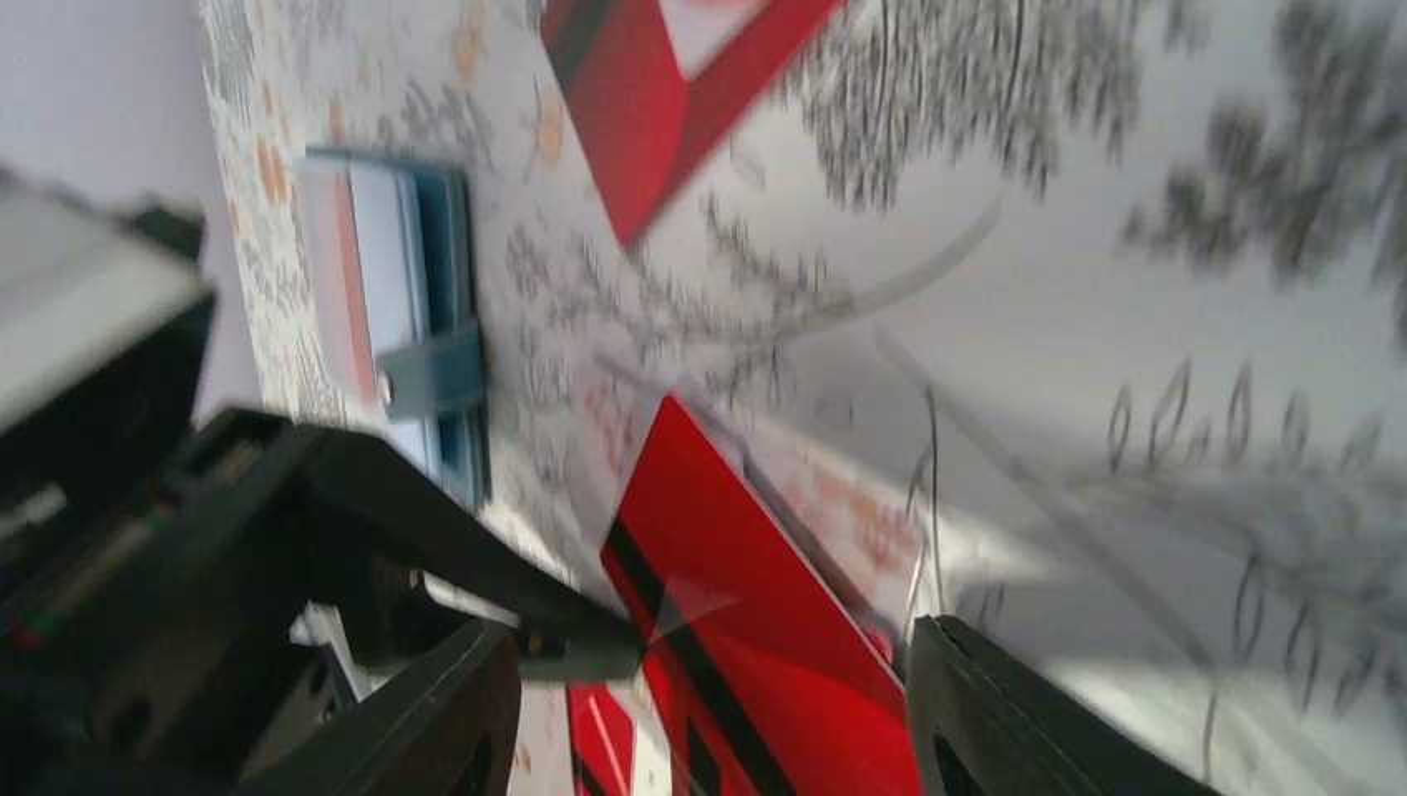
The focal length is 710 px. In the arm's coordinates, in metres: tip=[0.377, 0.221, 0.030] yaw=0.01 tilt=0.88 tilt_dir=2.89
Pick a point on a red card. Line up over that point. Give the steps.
Red card: pixel (747, 616)
Spot straight below the gripper: (831, 603)
Gap right in the image: about -0.019 m
Gap up in the image: about -0.011 m
Image right, in the arm's axes = (cos(yaw), sin(yaw)) = (cos(0.01), sin(0.01)) = (1.000, 0.010)
Image up, in the arm's axes = (-sin(yaw), cos(yaw)) = (-0.010, 1.000)
Move = gap right * image right + gap up * image up = -0.019 * (1.000, 0.010) + (-0.011) * (-0.010, 1.000) = (-0.019, -0.011) m
Goal = tip + move = (0.377, 0.221) + (-0.019, -0.011) = (0.358, 0.210) m
Length of the move = sqrt((-0.019)^2 + (-0.011)^2) = 0.022 m
Lined up before moving (within 0.02 m)? 0.022 >= 0.02, so no
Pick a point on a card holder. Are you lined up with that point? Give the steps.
Card holder: pixel (407, 332)
Spot straight below the gripper: (831, 603)
Gap right in the image: about -0.156 m
Gap up in the image: about 0.028 m
Image right, in the arm's axes = (cos(yaw), sin(yaw)) = (cos(0.01), sin(0.01)) = (1.000, 0.010)
Image up, in the arm's axes = (-sin(yaw), cos(yaw)) = (-0.010, 1.000)
Move = gap right * image right + gap up * image up = -0.156 * (1.000, 0.010) + 0.028 * (-0.010, 1.000) = (-0.156, 0.026) m
Goal = tip + move = (0.377, 0.221) + (-0.156, 0.026) = (0.221, 0.247) m
Length of the move = sqrt((-0.156)^2 + 0.026^2) = 0.158 m
Lined up (within 0.02 m)? 0.158 >= 0.02, so no
